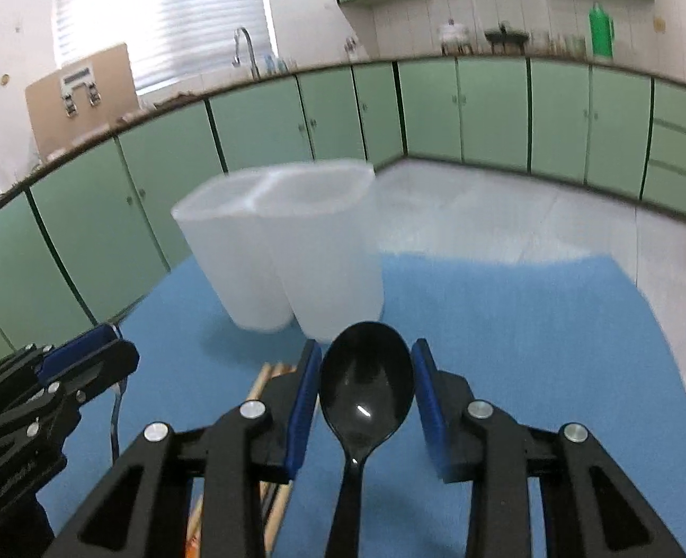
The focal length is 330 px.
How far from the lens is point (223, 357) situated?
0.267 m

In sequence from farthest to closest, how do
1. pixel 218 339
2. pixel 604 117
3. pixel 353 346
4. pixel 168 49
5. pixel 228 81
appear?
pixel 228 81 > pixel 168 49 > pixel 604 117 > pixel 218 339 > pixel 353 346

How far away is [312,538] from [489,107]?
6.806 feet

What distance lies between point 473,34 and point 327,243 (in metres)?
2.554

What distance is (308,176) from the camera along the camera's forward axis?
0.233 metres

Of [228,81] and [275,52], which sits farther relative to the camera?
[275,52]

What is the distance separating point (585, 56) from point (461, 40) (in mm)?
852

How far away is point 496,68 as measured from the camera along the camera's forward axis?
1419 mm

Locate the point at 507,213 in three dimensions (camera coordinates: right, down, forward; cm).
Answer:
(78.1, -31.3, 138.8)

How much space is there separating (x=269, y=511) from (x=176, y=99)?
1563mm

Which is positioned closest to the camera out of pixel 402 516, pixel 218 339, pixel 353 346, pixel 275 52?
pixel 353 346

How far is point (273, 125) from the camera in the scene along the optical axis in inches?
56.76

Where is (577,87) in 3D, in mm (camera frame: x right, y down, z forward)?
(1207, -1003, 1137)

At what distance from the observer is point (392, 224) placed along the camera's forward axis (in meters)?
1.483

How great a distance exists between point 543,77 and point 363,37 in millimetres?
1635

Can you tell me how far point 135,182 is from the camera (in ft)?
3.605

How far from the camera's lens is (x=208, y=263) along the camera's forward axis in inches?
9.23

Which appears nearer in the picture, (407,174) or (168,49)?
(168,49)

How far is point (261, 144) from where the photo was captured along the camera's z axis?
144.4 cm

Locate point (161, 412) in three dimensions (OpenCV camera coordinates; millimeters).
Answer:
(-153, 111, 224)

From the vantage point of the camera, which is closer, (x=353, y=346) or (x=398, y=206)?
(x=353, y=346)

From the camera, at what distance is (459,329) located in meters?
0.245

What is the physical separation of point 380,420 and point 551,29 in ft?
8.189
